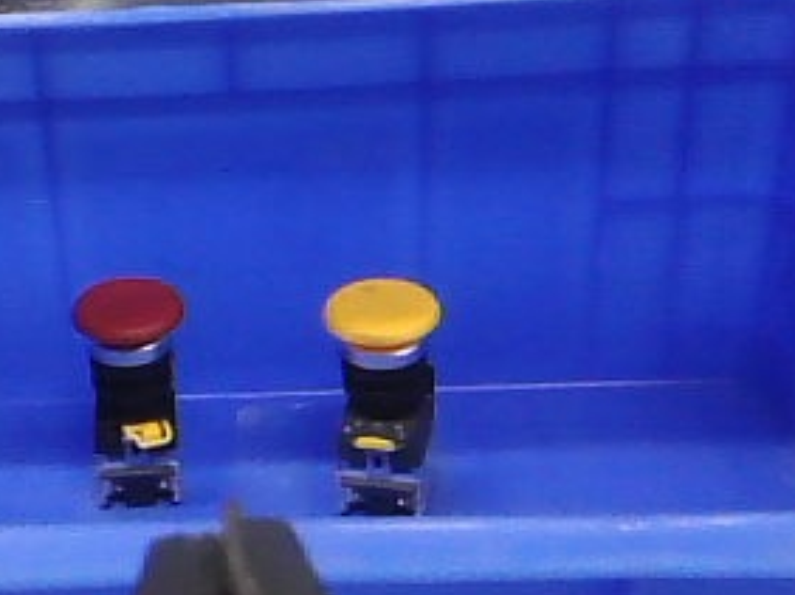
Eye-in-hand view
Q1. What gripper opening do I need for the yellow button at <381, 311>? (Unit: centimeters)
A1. 4.0 cm.

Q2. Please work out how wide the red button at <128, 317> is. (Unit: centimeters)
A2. 3.8 cm.

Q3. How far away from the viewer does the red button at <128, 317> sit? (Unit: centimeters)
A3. 47.2 cm.

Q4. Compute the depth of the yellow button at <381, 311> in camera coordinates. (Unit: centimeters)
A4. 45.8 cm.

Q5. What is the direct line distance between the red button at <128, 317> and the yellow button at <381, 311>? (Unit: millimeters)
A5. 86 mm.

